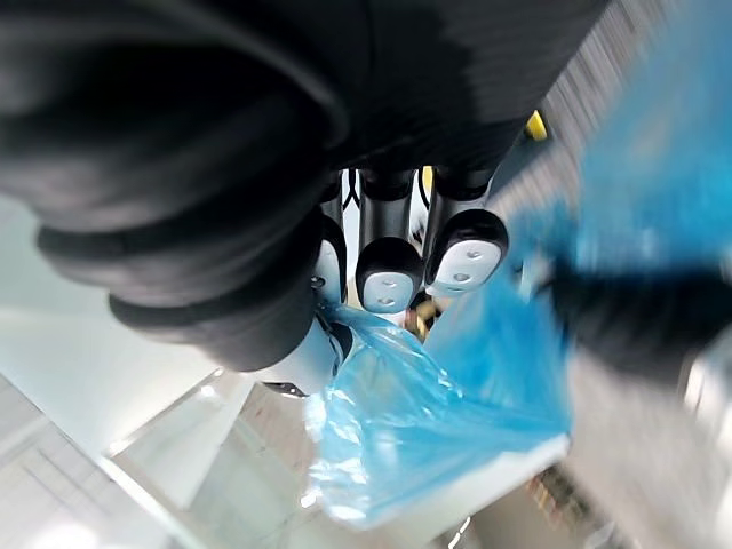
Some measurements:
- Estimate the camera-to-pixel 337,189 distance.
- roughly 9.9 centimetres
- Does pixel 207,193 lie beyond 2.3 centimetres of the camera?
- yes
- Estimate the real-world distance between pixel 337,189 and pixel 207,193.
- roughly 5.7 centimetres
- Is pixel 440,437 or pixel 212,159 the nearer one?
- pixel 212,159
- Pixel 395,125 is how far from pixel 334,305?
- roughly 5.9 centimetres
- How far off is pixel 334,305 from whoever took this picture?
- roughly 11.0 centimetres
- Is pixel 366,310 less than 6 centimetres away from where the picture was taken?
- no
